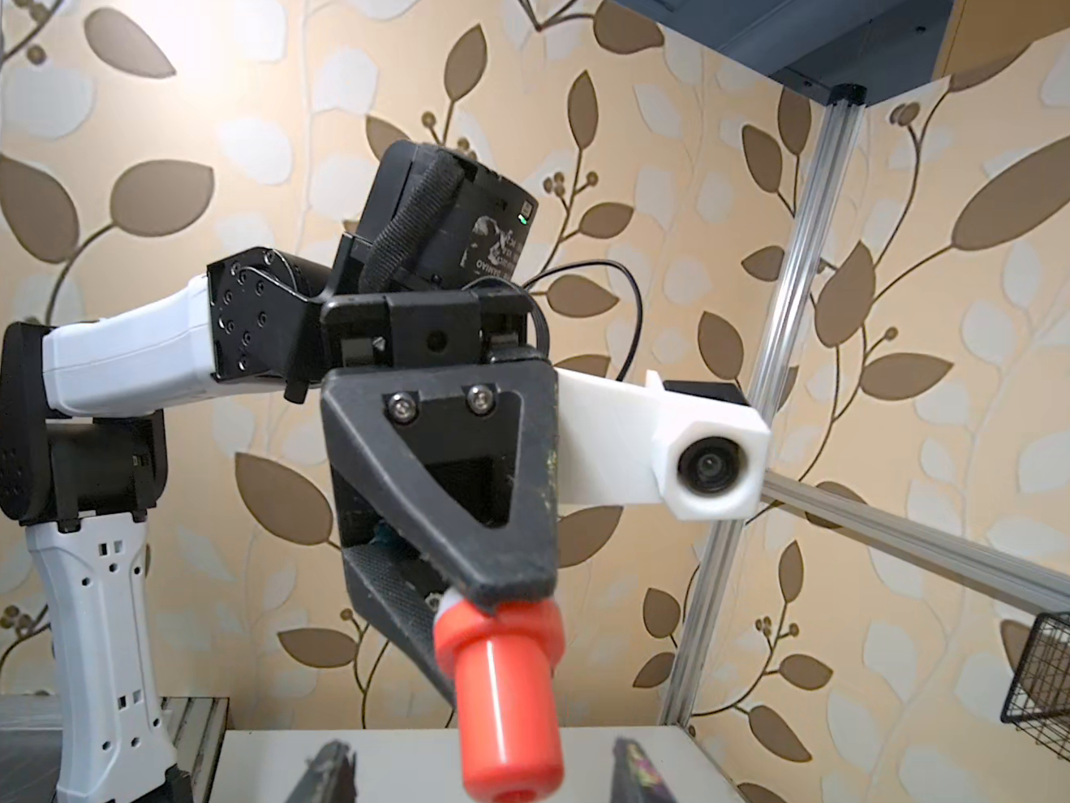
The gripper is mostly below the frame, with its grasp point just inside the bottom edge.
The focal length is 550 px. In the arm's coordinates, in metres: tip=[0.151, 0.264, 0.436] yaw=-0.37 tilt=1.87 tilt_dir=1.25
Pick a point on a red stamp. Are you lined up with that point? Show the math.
Red stamp: at (504, 706)
Where the gripper would land if it went straight down: (486, 778)
Error right in the picture ~ 0.002 m
Error up in the picture ~ 0.002 m
Picture right, in the arm's axes = (cos(yaw), sin(yaw)) = (cos(-0.37), sin(-0.37)) = (0.932, -0.362)
Picture up, in the arm's axes = (-sin(yaw), cos(yaw)) = (0.362, 0.932)
Move = error right * picture right + error up * picture up = 0.002 * (0.932, -0.362) + 0.002 * (0.362, 0.932) = (0.003, 0.001) m
Target = tip + move = (0.151, 0.264) + (0.003, 0.001) = (0.154, 0.265) m
Length of the move = sqrt(0.003**2 + 0.001**2) = 0.003 m
Lined up (within 0.02 m)? 0.003 < 0.02, so yes
